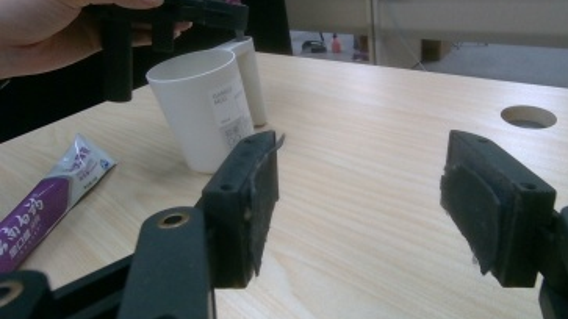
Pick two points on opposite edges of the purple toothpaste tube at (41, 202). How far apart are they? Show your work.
Actual size ≈ 3.4 cm
Opposite edges: (29, 191), (62, 220)
Size in pixels = √((62 - 29)² + (220 - 191)²) = 44 px
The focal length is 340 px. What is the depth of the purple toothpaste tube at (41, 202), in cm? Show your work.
Distance from the camera = focal length × actual size / size in pixels = 340 × 3.4 / 44 = 26.3 cm
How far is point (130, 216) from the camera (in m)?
0.280
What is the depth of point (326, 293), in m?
0.200
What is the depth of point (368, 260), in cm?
21.7
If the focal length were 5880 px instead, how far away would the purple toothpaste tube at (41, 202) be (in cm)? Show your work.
Distance from the camera = focal length × actual size / size in pixels = 5880 × 3.4 / 44 = 454.4 cm
